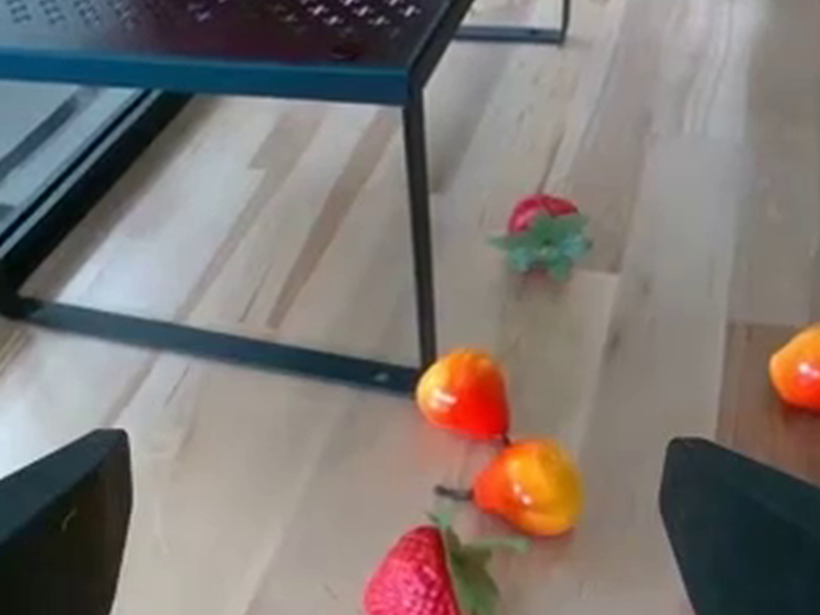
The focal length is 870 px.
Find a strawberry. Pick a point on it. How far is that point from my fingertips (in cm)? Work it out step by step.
Where the fingertips would meet: pixel (407, 490), depth ≈ 11.0 cm
Strawberry: pixel (432, 595), depth ≈ 25.3 cm
Ahead = object depth − fingertip depth = 25.3 − 11.0 = 14.3 cm
Right of the fingertips ≈ 2.1 cm
Down from the fingertips ≈ 5.6 cm
Total distance = √(ahead² + right² + down²) = √(14.3² + 2.1² + 5.6²) = 15.5 cm
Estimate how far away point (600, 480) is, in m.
0.301
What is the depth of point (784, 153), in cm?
42.5
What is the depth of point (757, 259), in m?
0.371
